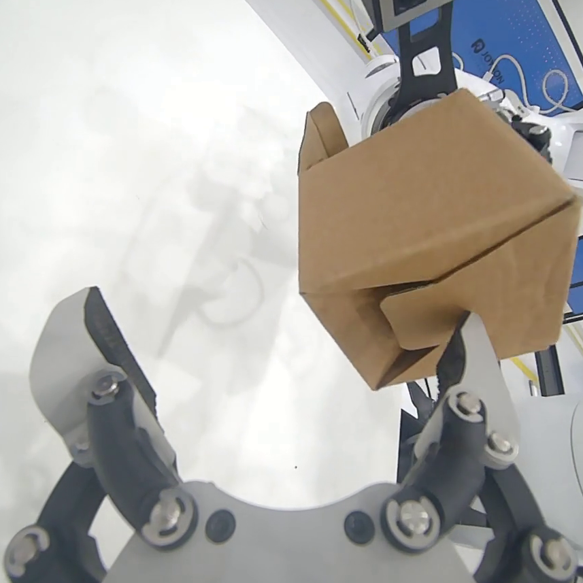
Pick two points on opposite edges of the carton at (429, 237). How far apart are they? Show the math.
True size: about 8.4 cm
Opposite edges: (299, 254), (580, 218)
Size in pixels = sqrt((580 - 299)^2 + (254 - 218)^2) = 283 px
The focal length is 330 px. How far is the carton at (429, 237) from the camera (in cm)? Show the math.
Distance from the camera = focal length * true size / size in pixels = 330 * 8.4 / 283 = 9.8 cm
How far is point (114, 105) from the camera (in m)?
0.28
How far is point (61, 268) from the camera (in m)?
0.22
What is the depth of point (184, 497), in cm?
5.8
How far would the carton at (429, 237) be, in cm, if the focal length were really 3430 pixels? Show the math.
Distance from the camera = focal length * true size / size in pixels = 3430 * 8.4 / 283 = 101.8 cm
